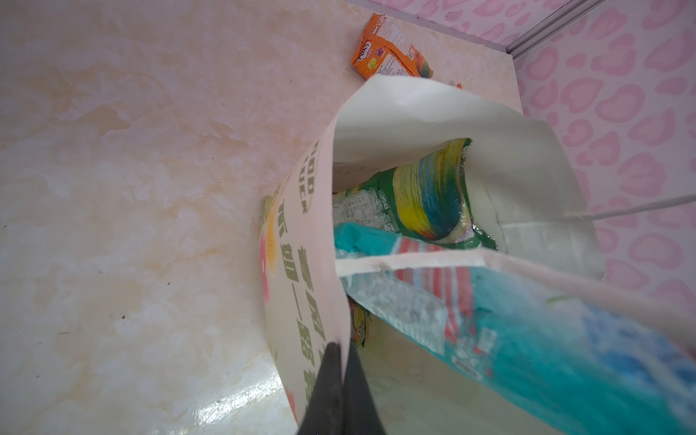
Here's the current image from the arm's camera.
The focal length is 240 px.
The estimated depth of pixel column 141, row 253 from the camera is 26.3 centimetres.
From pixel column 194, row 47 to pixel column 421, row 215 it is 34.1 centimetres.
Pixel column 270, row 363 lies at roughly 30.5 centimetres from the camera.
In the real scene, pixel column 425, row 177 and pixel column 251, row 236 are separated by 22.5 centimetres, point to point.
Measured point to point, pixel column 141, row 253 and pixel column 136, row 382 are 12.3 centimetres apart.
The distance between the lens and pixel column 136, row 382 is 24.9 centimetres.
